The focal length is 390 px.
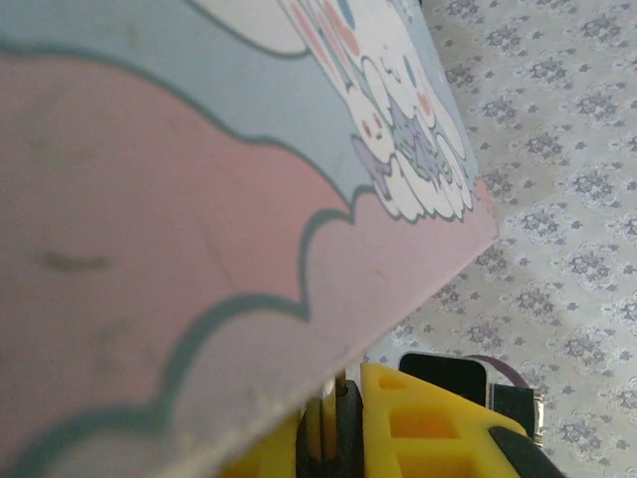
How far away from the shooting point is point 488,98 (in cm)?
60.8

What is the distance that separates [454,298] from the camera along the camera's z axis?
0.59 m

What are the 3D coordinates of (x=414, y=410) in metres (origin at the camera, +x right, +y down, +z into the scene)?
(0.017, 0.031, 0.071)

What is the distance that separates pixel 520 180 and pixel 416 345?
0.964 feet

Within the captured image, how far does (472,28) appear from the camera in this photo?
626 mm

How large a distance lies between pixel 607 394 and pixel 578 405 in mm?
39

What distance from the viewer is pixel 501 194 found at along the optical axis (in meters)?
0.59

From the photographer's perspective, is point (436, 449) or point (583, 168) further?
point (583, 168)

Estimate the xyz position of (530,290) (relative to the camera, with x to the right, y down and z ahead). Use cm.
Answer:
(30.0, 7.3, 56.1)

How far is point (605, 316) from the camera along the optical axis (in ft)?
1.73

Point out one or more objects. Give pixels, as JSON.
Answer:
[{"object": "tin", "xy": [199, 199]}, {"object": "padlock", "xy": [346, 423]}]

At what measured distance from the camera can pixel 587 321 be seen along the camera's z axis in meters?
0.54

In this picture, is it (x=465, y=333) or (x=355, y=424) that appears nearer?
(x=355, y=424)

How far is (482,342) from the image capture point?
0.58 metres

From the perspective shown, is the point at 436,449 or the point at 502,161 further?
the point at 502,161

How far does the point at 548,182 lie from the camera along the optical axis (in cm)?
56.8

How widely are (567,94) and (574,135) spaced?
0.213ft

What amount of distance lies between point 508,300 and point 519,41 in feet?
1.31
